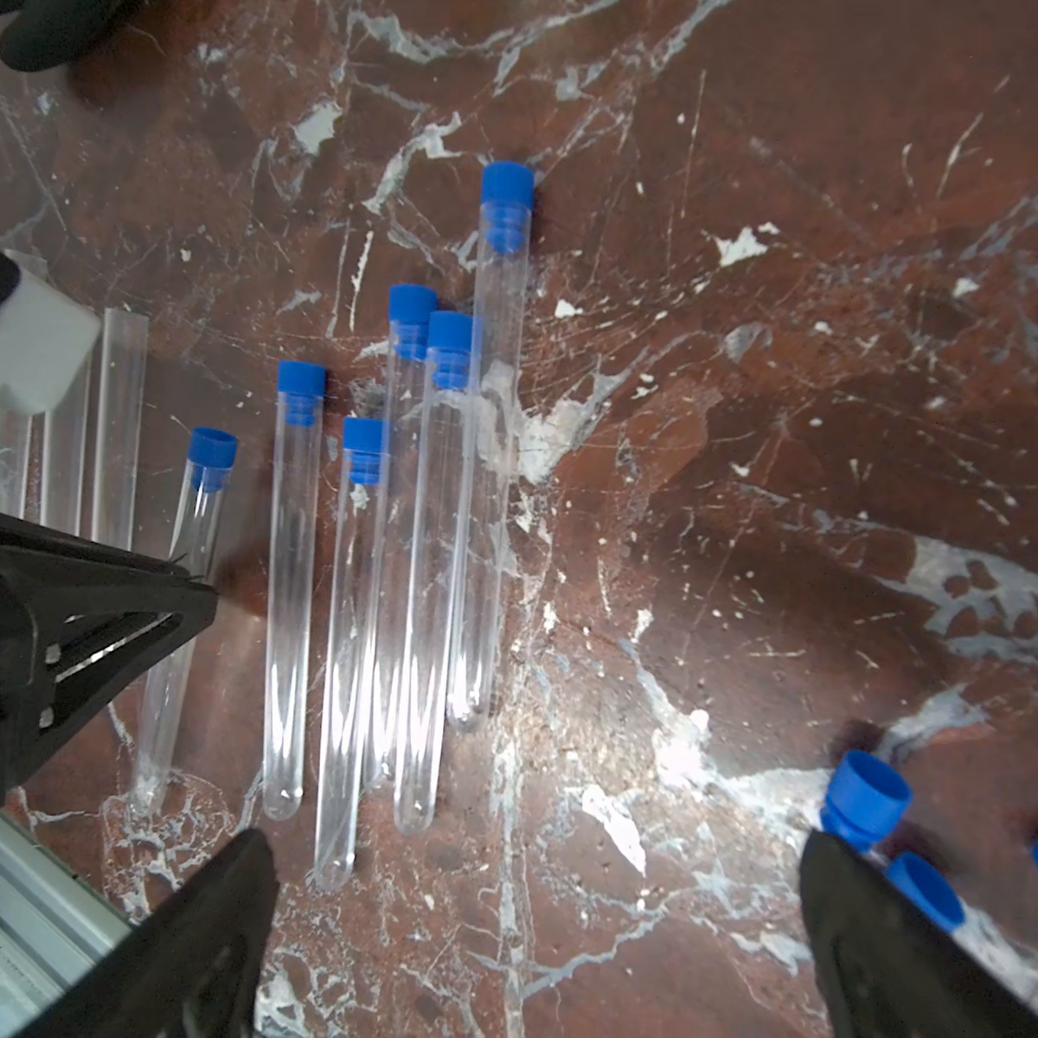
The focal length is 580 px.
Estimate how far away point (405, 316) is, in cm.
18.3
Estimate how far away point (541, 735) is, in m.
0.185
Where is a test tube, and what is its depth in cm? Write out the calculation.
Position in the image: (300, 376)
Edge pixels: (280, 819), (302, 362)
Size in pixels = sqrt((302 - 280)**2 + (819 - 362)**2) = 458 px
Physical size ~ 16.5 cm
Depth = focal length * physical size / size in pixels = 580 * 16.5 / 458 = 20.9 cm
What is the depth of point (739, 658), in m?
0.160
